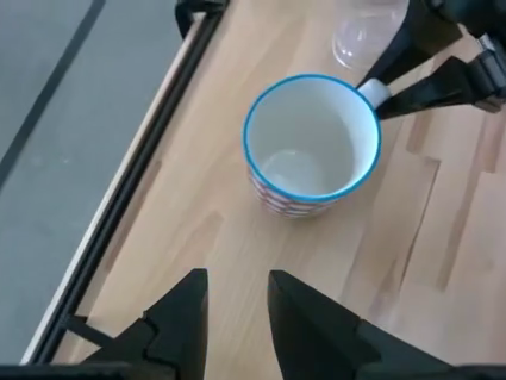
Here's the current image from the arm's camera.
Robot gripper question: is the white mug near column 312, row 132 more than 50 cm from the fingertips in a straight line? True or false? False
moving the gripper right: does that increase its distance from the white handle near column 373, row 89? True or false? False
